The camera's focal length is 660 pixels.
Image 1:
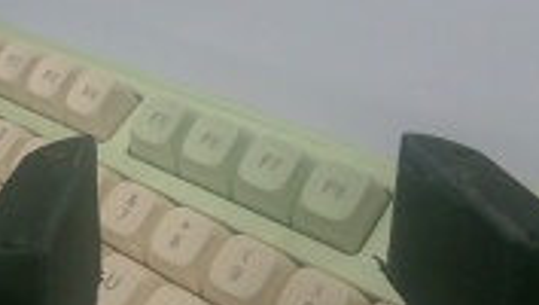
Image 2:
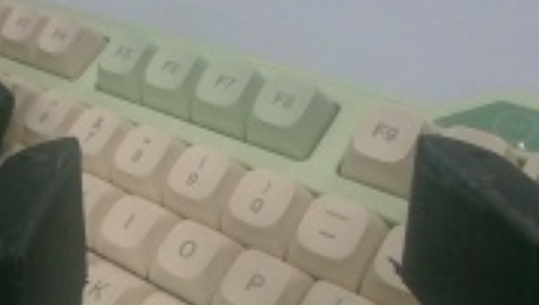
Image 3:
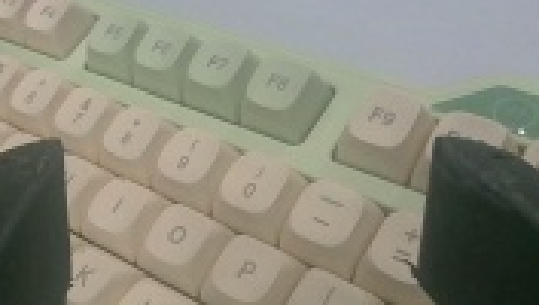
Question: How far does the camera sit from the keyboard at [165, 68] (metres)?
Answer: Approx. 0.179 metres

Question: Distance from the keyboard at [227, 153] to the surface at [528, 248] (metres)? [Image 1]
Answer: Approx. 0.109 metres

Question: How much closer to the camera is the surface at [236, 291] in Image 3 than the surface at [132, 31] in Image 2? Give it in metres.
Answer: 0.070 metres

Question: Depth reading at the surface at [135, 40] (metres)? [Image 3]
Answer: Approx. 0.190 metres

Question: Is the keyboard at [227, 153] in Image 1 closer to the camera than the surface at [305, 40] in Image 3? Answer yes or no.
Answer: Yes

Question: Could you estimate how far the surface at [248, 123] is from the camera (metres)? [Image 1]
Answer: Approx. 0.184 metres

